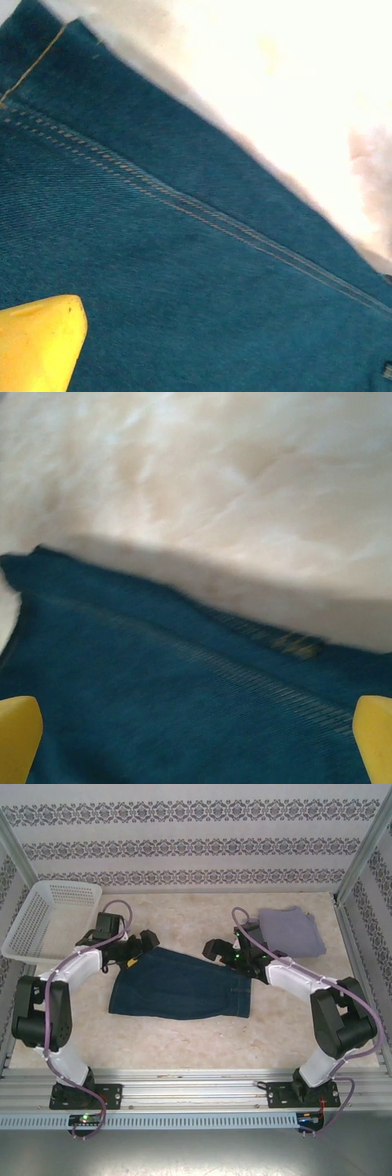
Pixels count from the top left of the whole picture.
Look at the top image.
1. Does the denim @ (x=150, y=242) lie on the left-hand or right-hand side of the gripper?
left
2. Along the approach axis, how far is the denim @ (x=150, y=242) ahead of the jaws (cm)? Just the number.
7.9
